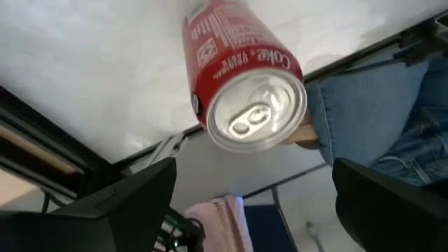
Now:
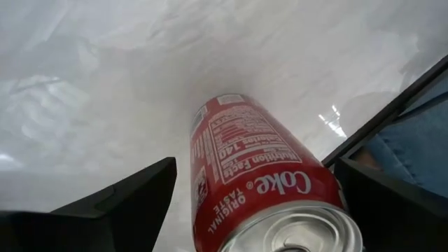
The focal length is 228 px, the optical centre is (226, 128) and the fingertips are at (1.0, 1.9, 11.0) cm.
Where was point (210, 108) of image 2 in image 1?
[213, 1]
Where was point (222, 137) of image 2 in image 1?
[229, 21]
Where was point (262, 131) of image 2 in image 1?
[259, 26]
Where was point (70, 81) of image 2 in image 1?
out of view
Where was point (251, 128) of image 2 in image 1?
[252, 21]
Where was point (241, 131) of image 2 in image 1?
[244, 21]
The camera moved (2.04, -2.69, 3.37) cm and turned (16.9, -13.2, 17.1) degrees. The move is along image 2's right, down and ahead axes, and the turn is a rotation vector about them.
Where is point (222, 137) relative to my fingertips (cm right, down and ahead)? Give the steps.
Match in image 1: (229, 21)
Lens distortion: small
Corrected for the turn = (229, 21) rotated by (-16.9, 13.2, -17.1) degrees = (259, 89)
Shift in y = 89 - 137 = -48 px
Pixels from centre = 89 - 128 = -39 px
Depth = (focal length * move down - pixels from centre * move ahead) / shift = (228 * (-2.69) - (-39) * 3.37) / (-48) = (-613.32 - (-131.43)) / (-48) = -481.89 / (-48) = 10.0 cm
Right of the camera = (x - centre x) * depth / focal length = (222 - 226) * 10.0 / 228 = -0.2 cm
Down from the camera = (y - centre y) * depth / focal length = (137 - 128) * 10.0 / 228 = 0.4 cm
From the fingertips = (right, down, depth) - fingertips = (-0.2, 0.4, 10.0) - (1.0, 1.9, 11.0) = (-1.2, -1.5, -1.0) cm
If I closed now, would that point be between the fingertips? maybe
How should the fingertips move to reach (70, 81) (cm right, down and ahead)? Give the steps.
Match in image 1: out of view, so can't triangulate
Estimated depth: about 15.1 cm
Right of the camera: about -10.5 cm
Down from the camera: about -3.1 cm
From the fingertips = (right, down, depth) - fingertips = (-10.5, -3.1, 15.1) - (1.0, 1.9, 11.0) = (-11.5, -5.0, 4.1) cm
If I closed now, would that point be between the fingertips? no
